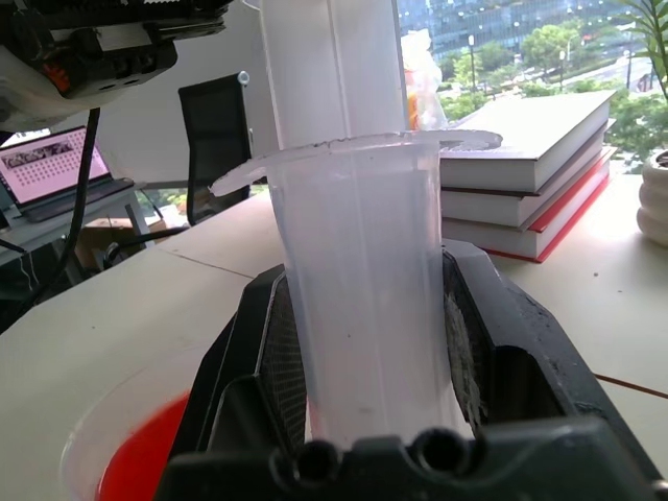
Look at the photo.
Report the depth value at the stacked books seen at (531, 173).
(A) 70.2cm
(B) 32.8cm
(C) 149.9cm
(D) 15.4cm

(B)

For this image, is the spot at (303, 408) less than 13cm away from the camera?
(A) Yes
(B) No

(A)

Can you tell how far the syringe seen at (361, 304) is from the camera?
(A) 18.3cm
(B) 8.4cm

(B)

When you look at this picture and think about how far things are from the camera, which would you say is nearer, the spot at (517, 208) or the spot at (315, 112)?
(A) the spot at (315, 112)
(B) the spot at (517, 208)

(A)

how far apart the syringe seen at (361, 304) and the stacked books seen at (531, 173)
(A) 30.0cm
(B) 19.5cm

(A)

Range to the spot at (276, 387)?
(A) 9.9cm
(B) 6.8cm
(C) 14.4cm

(B)

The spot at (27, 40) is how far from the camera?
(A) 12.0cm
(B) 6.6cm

(A)

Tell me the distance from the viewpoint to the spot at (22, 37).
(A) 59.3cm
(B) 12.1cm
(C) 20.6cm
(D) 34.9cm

(B)

